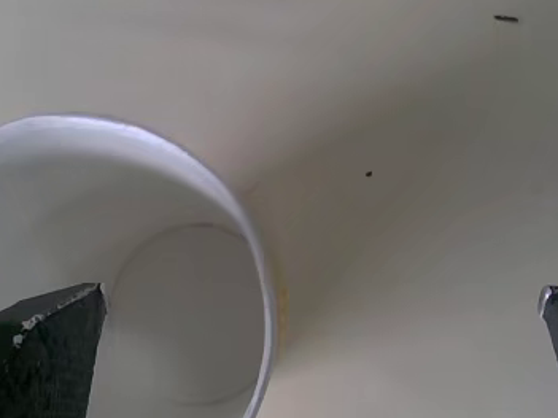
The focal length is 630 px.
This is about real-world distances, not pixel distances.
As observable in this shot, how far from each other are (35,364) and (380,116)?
13.4 centimetres

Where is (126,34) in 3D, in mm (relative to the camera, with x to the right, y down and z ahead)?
(-47, -54, 198)

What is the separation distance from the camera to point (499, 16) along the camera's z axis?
0.595 ft

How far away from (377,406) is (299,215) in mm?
58

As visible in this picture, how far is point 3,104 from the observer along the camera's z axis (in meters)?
0.201

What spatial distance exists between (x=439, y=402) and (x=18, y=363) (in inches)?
4.89

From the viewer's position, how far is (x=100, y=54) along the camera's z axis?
19.8 centimetres

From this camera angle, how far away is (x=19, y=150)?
113 mm

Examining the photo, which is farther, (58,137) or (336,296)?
(336,296)

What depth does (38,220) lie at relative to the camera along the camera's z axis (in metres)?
0.135

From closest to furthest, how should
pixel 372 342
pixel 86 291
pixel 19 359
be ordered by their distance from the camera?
pixel 19 359 < pixel 86 291 < pixel 372 342

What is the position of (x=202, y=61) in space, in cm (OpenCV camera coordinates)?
(-2.3, -4.5, 19.4)

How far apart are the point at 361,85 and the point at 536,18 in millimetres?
51

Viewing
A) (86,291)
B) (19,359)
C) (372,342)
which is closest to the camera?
(19,359)

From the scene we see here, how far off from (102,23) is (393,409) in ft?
0.476

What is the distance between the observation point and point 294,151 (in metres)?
0.186

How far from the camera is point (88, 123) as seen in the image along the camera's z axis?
4.10 inches

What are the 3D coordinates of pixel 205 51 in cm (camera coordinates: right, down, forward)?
(-2.2, -4.7, 19.4)

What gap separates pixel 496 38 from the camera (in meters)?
0.181

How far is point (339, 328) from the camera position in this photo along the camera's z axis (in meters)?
0.174

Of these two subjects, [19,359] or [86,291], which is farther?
[86,291]

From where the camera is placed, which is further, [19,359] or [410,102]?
[410,102]

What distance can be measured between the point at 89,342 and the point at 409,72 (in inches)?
5.03
